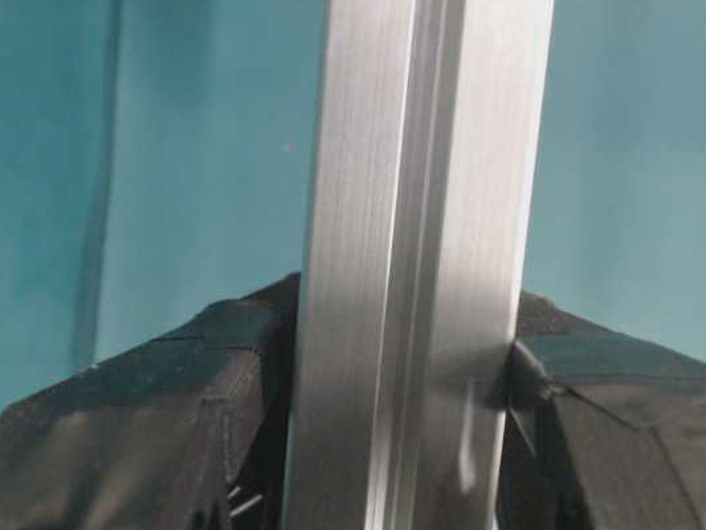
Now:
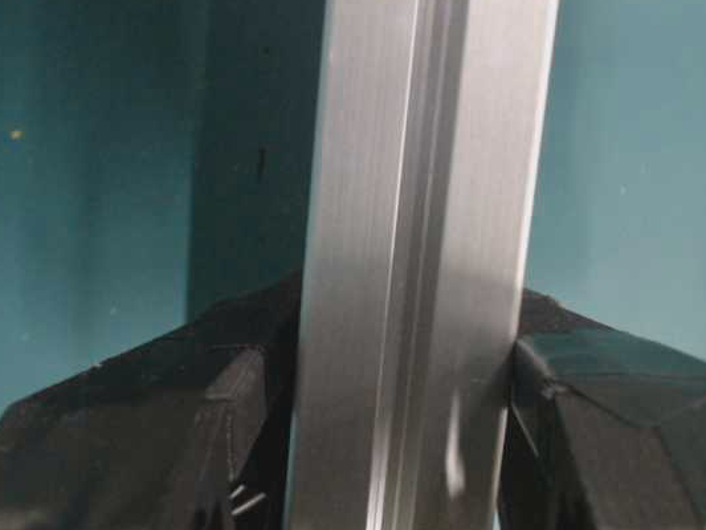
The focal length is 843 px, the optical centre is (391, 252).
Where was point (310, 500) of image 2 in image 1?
moved
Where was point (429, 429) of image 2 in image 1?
moved
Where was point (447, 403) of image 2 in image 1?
moved
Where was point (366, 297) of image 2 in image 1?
moved
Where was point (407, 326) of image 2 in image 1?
moved
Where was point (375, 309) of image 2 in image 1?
moved
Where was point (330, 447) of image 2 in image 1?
moved
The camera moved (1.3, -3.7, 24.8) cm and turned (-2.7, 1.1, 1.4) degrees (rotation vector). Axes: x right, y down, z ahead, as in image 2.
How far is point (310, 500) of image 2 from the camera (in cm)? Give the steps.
Match in image 1: it moved, so can't triangulate
Estimated depth: about 11.5 cm
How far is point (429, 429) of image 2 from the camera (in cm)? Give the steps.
Match in image 1: it moved, so can't triangulate
Estimated depth: about 11.3 cm
